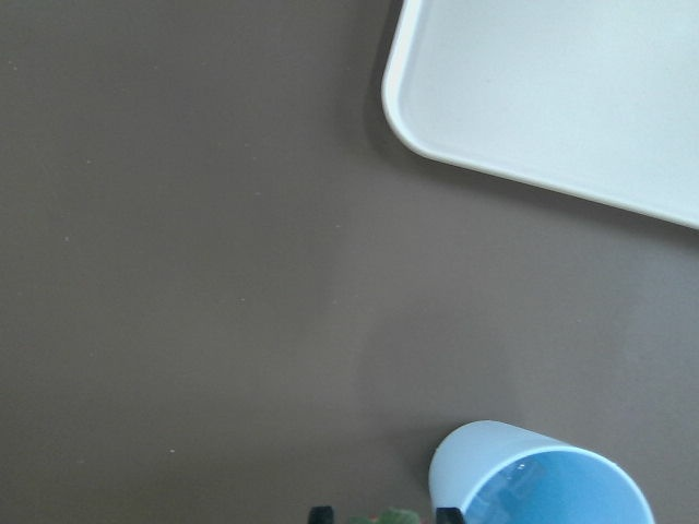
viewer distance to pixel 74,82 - 10in
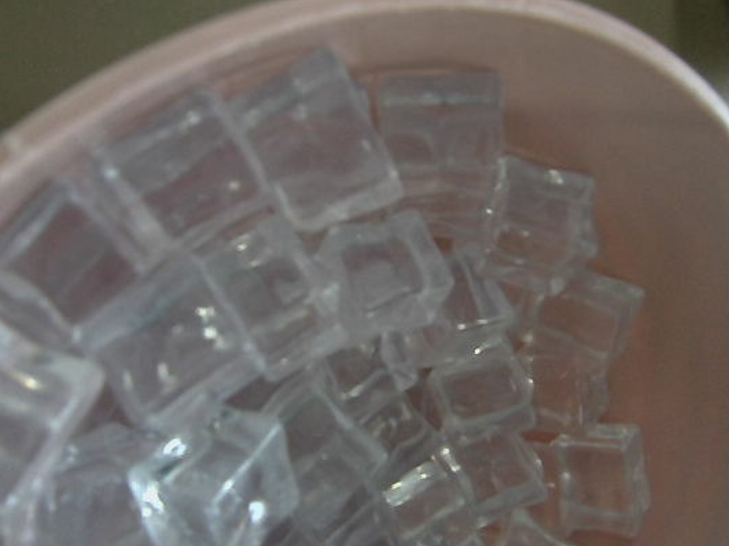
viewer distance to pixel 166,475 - 6in
